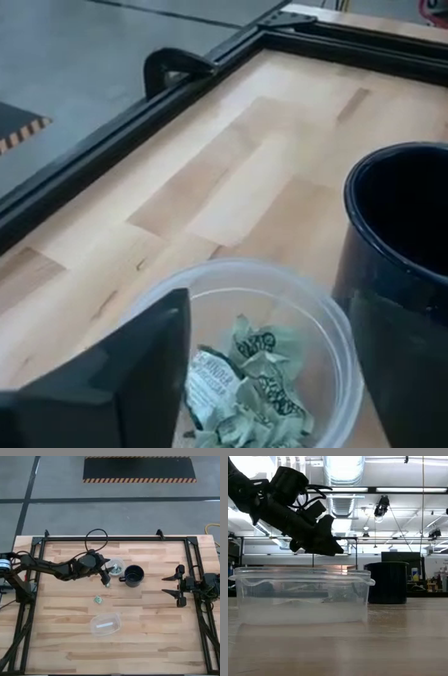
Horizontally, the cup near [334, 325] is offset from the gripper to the right.
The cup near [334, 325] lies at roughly 7.8 inches from the camera.
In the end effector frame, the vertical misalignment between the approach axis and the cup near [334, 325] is 2.1 inches down.
